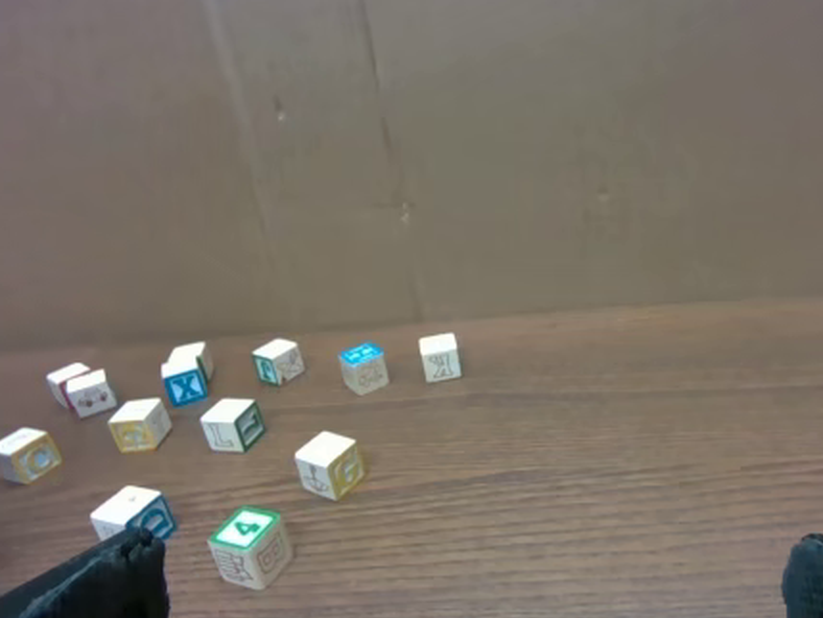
If the robot was trying to centre the white teal-sided wooden cube at 250,542, did its aim overshoot to the left?
(A) yes
(B) no
B

If the whitish cube at 23,453 is pushed straight away from the white teal-sided wooden cube at 250,542, which way does the whitish cube at 23,453 slide in the image, left or right?
(A) left
(B) right
A

After a top-bottom mirror of this image, would the whitish cube at 23,453 sit in the left or right half?
(A) right
(B) left
B

